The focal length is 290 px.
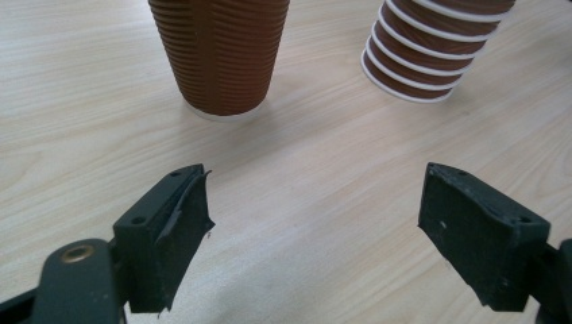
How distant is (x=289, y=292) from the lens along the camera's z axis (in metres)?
0.14

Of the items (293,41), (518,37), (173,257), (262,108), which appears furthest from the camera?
(518,37)

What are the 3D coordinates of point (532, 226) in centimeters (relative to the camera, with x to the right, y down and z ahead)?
(5.4, 1.4, 6.3)

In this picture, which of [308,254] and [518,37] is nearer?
[308,254]

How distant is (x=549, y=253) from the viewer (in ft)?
0.21

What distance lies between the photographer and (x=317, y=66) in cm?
25.9

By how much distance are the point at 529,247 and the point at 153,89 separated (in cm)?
22.3

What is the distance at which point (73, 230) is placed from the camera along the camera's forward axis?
0.15 m

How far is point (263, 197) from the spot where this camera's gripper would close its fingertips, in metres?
0.07

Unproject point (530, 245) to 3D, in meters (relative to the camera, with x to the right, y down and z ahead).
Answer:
(0.054, 0.018, 0.064)

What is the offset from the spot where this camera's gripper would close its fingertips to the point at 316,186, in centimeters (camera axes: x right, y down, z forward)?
(0.9, 0.9, 6.9)

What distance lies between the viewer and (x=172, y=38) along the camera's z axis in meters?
0.15

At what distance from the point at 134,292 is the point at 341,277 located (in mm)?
110

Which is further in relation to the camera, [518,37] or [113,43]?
[518,37]

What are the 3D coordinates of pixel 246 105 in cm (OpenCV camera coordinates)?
(-2.6, -3.8, 19.8)

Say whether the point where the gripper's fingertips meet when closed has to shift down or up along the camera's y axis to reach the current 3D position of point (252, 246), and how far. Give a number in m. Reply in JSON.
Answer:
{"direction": "down", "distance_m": 0.038}

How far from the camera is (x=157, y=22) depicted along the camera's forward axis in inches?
6.12

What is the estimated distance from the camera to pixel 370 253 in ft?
0.53

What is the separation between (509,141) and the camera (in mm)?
234

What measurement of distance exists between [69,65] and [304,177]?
194mm

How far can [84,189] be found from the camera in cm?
15.9

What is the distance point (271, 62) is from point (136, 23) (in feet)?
0.52

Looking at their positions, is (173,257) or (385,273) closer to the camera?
(173,257)

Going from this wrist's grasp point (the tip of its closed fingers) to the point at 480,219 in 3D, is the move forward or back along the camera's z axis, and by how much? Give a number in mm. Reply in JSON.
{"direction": "back", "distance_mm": 41}

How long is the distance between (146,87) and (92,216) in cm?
10.5

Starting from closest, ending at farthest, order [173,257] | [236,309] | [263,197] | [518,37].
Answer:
[173,257], [236,309], [263,197], [518,37]

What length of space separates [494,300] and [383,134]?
161 mm
